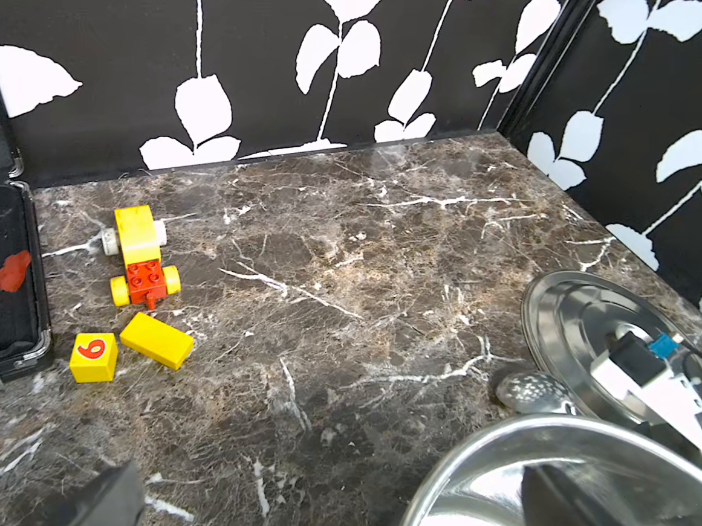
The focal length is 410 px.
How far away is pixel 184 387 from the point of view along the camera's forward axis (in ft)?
1.162

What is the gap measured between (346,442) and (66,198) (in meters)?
0.392

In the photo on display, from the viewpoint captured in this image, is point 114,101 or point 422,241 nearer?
point 114,101

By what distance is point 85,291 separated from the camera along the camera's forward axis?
15.07 inches

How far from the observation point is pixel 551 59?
80.7cm

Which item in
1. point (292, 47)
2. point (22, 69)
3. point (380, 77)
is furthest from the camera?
point (380, 77)

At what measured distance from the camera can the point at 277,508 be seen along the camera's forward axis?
1.043 feet

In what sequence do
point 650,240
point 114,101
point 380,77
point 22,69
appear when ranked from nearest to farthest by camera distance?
1. point 22,69
2. point 114,101
3. point 380,77
4. point 650,240

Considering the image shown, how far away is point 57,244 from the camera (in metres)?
0.405

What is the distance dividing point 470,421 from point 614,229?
1.881 feet

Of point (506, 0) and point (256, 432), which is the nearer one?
point (256, 432)

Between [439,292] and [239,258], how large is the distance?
249mm

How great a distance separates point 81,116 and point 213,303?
0.835 feet

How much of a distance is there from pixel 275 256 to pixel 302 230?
0.056 metres

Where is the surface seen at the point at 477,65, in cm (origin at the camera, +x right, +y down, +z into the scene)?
(22.6, -33.4, 73.6)

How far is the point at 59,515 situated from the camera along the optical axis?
75 millimetres

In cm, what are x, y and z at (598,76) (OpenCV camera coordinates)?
(45.1, -32.0, 76.1)

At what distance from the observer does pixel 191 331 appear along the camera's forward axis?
0.390 meters

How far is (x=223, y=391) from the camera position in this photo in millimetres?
363

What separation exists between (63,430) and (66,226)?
8.32 inches

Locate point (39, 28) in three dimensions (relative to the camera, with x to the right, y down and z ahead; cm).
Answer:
(-30.1, -21.2, 37.0)

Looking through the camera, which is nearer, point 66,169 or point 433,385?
point 433,385

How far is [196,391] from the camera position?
356 mm
